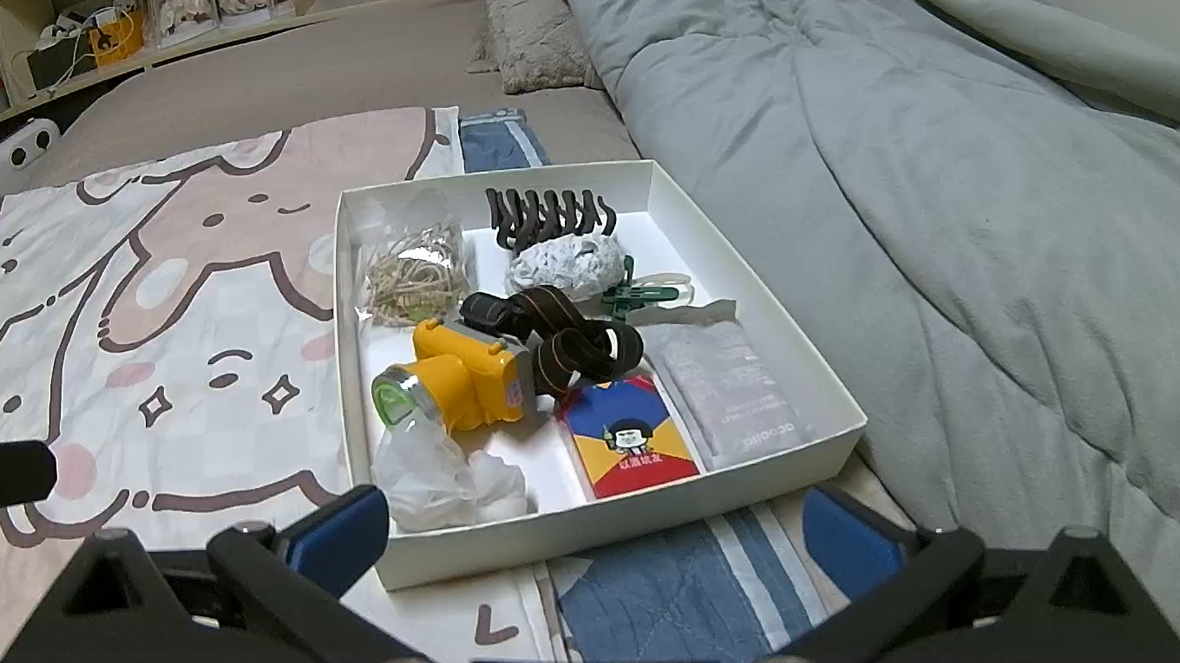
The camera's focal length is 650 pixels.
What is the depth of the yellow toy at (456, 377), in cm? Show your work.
Physical size ~ 7.9 cm
Endpoints: (384, 370), (532, 385)
Size in the image = sqrt((532 - 384)**2 + (385 - 370)**2) = 149 px
Distance = focal length * physical size / size in the image = 650 * 7.9 / 149 = 34.5 cm
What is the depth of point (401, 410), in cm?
32.1
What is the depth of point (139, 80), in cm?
90.5
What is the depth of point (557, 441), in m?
0.361
